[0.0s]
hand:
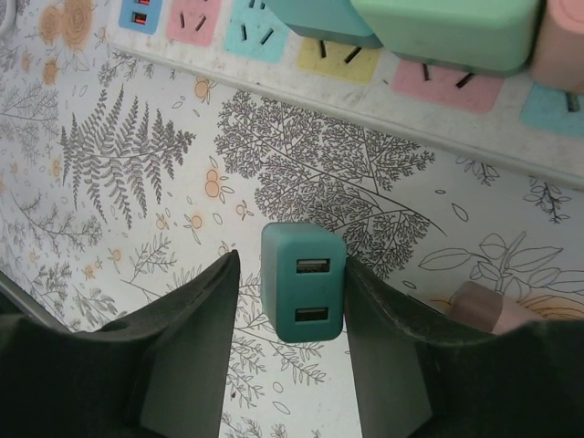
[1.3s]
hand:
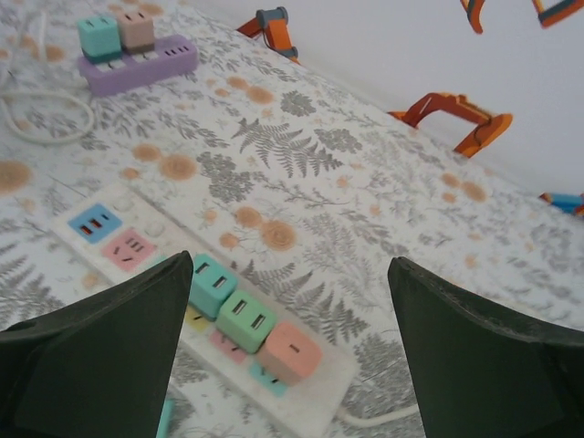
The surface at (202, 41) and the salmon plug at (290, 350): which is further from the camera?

I think the surface at (202, 41).

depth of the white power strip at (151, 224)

345 mm, roughly.

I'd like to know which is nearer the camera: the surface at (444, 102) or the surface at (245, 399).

That would be the surface at (245, 399).

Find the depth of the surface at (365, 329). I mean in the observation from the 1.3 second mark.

About 372 mm from the camera.

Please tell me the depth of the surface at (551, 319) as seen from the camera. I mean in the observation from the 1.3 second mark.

Somewhere near 443 mm.

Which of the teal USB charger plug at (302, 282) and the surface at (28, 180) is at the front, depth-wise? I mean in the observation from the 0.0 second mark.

Looks like the teal USB charger plug at (302, 282).

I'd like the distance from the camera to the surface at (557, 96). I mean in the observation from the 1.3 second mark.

Roughly 509 mm.

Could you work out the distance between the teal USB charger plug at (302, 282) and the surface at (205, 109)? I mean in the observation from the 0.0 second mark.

The distance is about 133 mm.

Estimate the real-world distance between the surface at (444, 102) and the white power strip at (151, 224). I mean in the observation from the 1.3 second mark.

It comes to 497 mm.

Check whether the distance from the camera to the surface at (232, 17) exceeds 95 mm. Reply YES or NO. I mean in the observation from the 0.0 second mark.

YES

